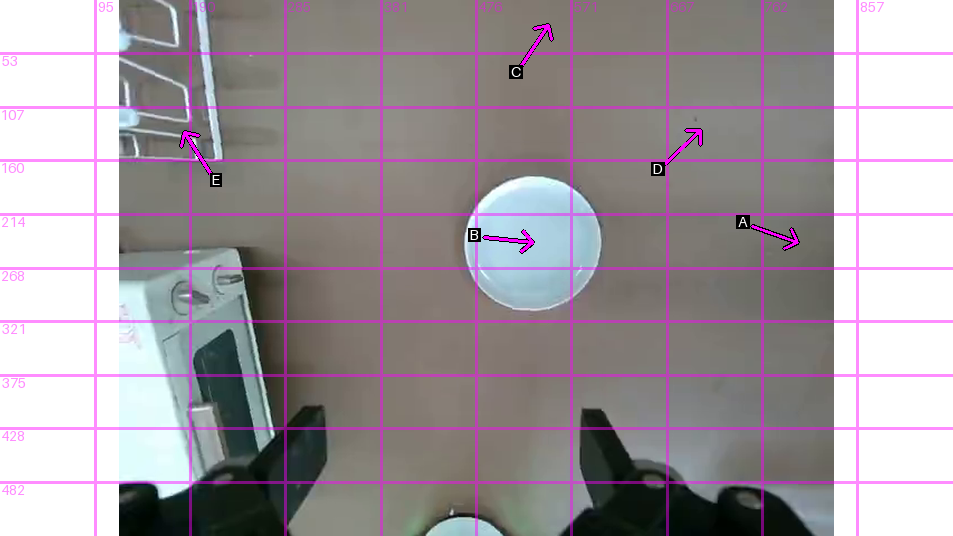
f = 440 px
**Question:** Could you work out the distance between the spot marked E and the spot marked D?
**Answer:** about 68.2 centimeters

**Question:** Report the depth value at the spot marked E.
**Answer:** about 56.7 centimeters

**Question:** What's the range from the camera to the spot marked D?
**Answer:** about 56.8 centimeters

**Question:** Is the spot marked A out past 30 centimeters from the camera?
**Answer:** yes

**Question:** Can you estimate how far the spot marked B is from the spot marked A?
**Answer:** about 37.5 centimeters

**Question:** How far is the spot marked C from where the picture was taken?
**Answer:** about 53.8 centimeters

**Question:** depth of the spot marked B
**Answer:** about 60.0 centimeters

